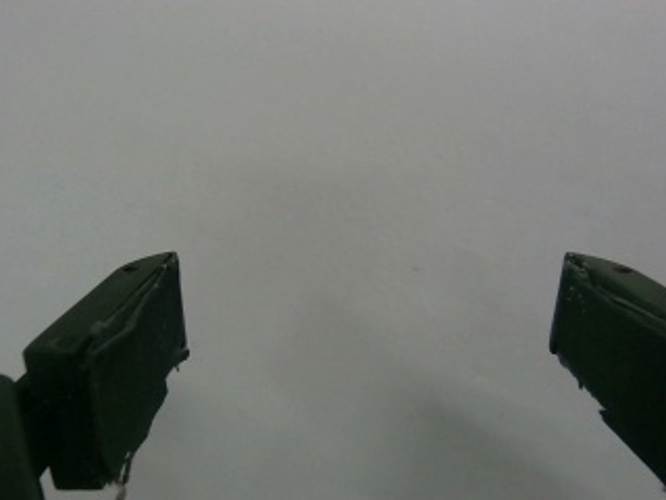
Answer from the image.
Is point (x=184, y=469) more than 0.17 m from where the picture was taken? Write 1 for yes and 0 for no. 0
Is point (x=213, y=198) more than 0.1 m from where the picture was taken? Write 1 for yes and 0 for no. 1
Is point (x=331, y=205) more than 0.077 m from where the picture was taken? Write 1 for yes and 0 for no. 1
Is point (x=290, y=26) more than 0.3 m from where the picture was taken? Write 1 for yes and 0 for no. 0
